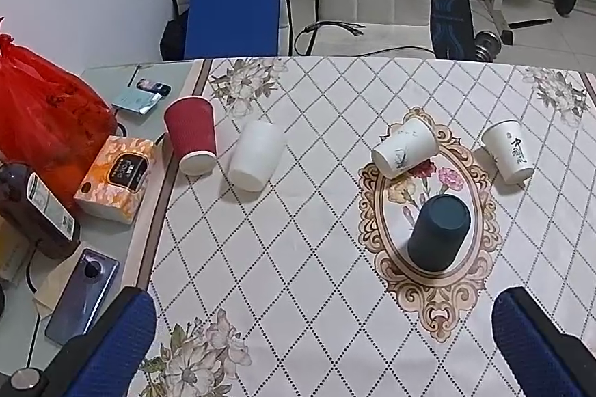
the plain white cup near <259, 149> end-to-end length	4.3 inches
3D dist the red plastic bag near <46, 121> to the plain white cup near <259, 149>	13.9 inches
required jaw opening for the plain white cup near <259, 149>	2.7 inches
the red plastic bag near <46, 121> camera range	22.2 inches
